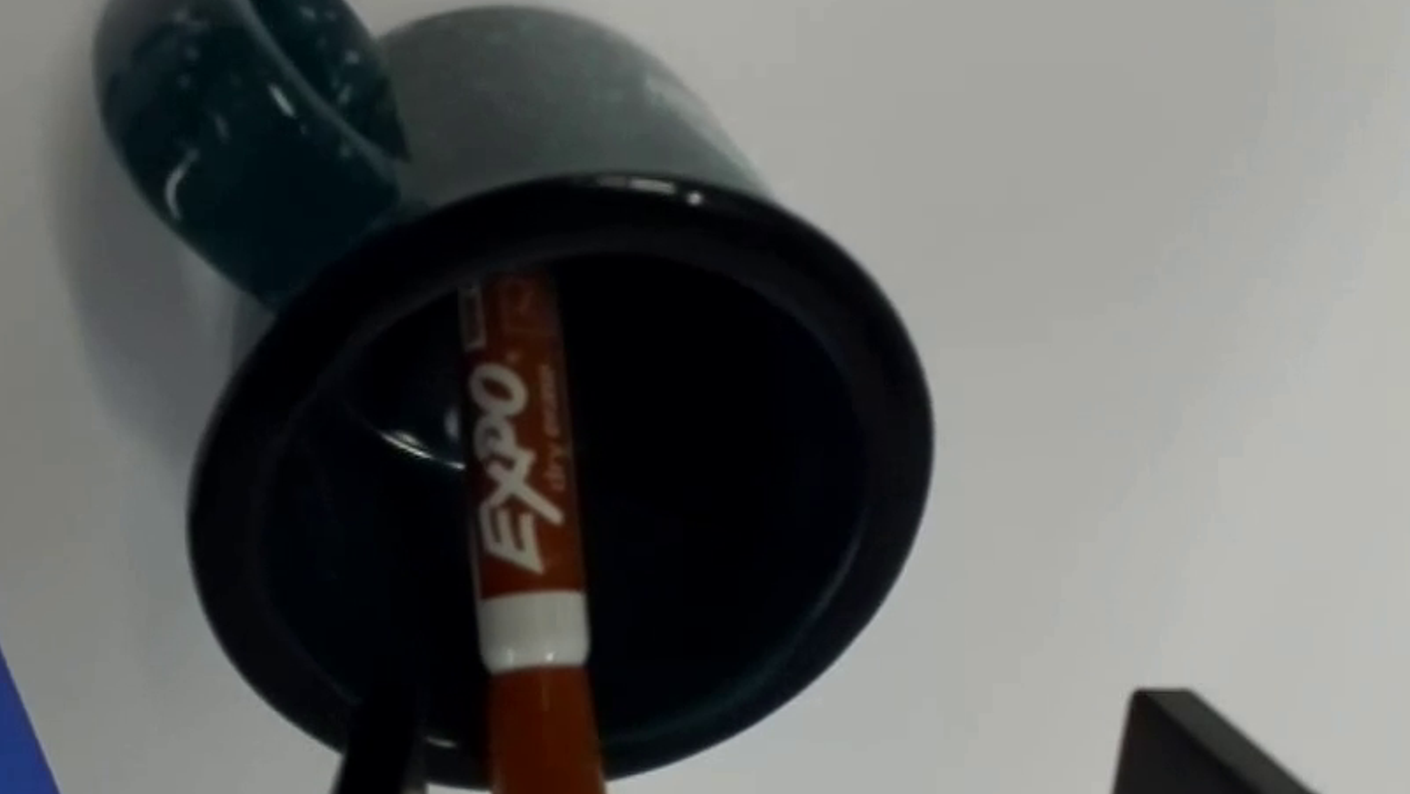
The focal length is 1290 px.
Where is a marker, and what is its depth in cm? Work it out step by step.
Location: (528, 477)
Opposite edges: (473, 571), (582, 561)
Size in pixels = √((582 − 473)² + (571 − 561)²) = 109 px
Real size ≈ 1.6 cm
Distance from the camera = focal length × real size ÷ size in pixels = 1290 × 1.6 ÷ 109 = 18.9 cm
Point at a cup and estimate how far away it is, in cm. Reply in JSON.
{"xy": [550, 102], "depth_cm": 17.5}
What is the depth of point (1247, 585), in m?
0.333
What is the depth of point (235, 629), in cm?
18.2
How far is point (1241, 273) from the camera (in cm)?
27.6
